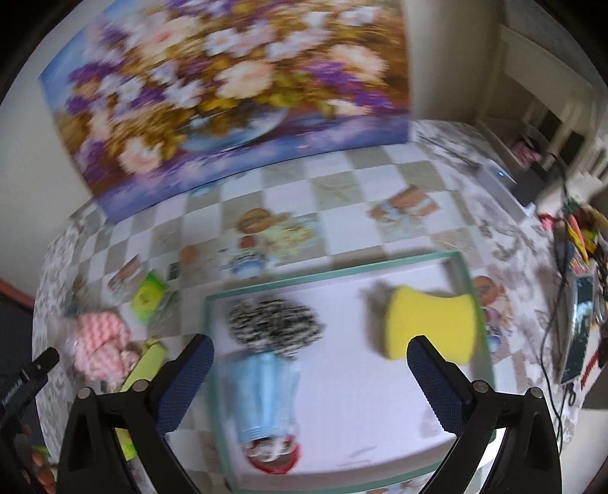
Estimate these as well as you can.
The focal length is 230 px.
- black-and-white scrubber in frame: Yes.
- farther from camera (the floral painting @ (228, 87) vs the spot at (287, 451)): floral painting @ (228, 87)
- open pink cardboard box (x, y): Can't see any open pink cardboard box.
- can see the light blue face mask: Yes.
